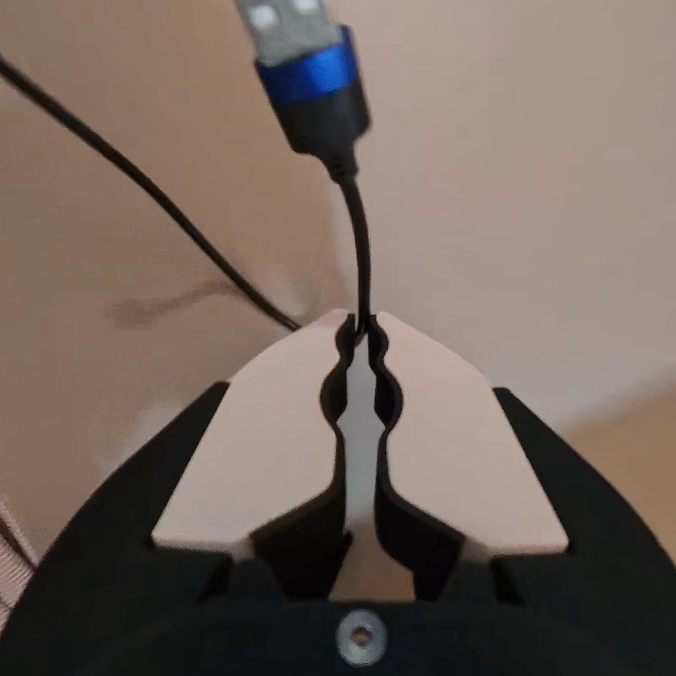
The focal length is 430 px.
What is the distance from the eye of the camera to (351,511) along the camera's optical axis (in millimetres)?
186

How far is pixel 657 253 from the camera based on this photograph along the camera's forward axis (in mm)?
158

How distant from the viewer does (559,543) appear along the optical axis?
63 millimetres

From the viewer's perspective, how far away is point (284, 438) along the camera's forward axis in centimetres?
8.3

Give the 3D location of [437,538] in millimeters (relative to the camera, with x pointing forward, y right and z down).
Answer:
(67, 16, 32)

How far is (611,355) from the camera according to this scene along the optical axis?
16.6cm

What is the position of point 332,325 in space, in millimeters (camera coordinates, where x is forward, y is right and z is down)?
(119, -1, -3)

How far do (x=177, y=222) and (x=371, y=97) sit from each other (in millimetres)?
86

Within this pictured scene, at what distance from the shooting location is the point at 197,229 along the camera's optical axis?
0.170 metres

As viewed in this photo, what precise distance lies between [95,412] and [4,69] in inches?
5.17

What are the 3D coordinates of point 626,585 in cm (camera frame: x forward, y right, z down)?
(5.7, 4.1, 3.5)

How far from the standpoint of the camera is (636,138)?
152 mm

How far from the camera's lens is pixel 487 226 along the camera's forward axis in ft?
0.531

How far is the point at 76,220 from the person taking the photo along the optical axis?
0.173 m
